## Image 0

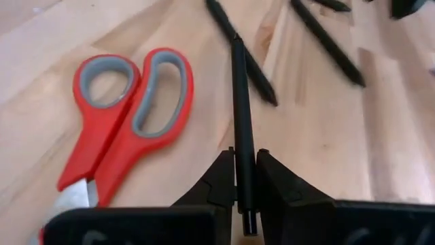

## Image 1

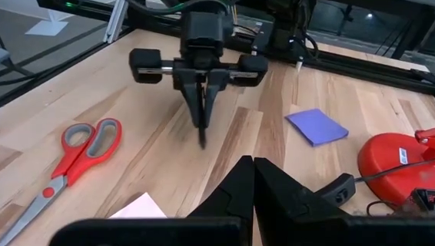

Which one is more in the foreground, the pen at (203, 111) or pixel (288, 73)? pen at (203, 111)
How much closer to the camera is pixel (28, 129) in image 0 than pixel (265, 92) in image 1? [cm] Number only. 35.3
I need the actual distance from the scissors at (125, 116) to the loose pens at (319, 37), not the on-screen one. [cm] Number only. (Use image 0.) 19.9
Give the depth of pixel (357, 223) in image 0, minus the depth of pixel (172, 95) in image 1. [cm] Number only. -39.6
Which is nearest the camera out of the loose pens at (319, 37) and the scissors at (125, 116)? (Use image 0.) scissors
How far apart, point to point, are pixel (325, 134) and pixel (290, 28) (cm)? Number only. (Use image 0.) 12.7
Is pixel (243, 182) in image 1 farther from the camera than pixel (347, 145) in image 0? No
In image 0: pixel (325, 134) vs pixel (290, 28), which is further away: pixel (290, 28)
